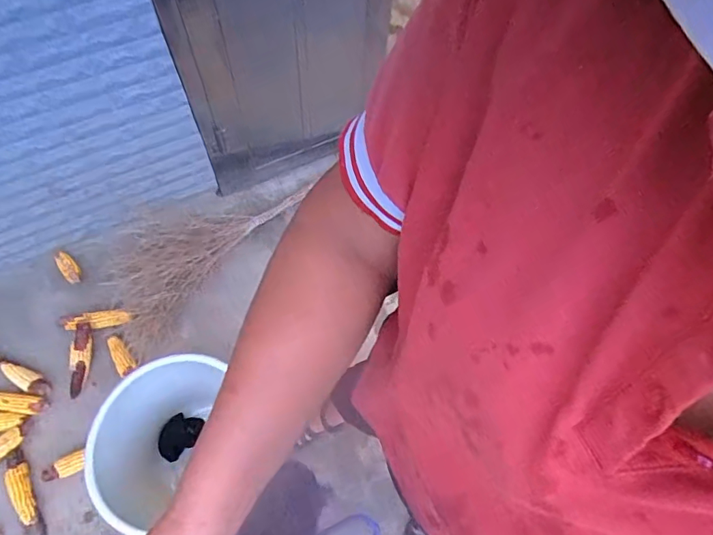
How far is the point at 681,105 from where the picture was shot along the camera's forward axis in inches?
5.33

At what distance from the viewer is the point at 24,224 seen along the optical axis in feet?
3.958

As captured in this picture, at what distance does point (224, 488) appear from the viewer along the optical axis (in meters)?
0.301

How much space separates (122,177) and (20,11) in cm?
48.5

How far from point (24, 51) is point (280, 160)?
0.758 m

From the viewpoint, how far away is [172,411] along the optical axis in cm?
120.3

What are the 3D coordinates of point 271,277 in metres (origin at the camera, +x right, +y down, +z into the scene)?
(-0.058, 0.007, 0.333)

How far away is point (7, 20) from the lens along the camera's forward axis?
81.5 cm

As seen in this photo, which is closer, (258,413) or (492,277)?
(492,277)

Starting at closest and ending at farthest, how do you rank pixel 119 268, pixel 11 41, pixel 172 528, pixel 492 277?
pixel 492 277, pixel 172 528, pixel 11 41, pixel 119 268

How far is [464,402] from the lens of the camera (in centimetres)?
23.5

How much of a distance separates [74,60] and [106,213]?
0.484m

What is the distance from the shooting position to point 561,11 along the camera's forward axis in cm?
15.9

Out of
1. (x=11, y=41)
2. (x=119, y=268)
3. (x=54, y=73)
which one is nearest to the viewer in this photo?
(x=11, y=41)

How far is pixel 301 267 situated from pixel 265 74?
113.0 cm

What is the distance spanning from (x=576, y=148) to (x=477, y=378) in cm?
10.8

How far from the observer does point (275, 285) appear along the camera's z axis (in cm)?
32.9

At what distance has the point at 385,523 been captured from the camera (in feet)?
4.031

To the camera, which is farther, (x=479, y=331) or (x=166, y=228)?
(x=166, y=228)

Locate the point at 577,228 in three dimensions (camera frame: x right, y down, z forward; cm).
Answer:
(7.6, -1.3, 16.5)

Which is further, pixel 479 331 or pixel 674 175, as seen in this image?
pixel 479 331

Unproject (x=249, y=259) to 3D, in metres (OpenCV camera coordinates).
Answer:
(-0.321, -0.024, 1.450)

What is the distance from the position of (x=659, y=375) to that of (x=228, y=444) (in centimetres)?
24.9
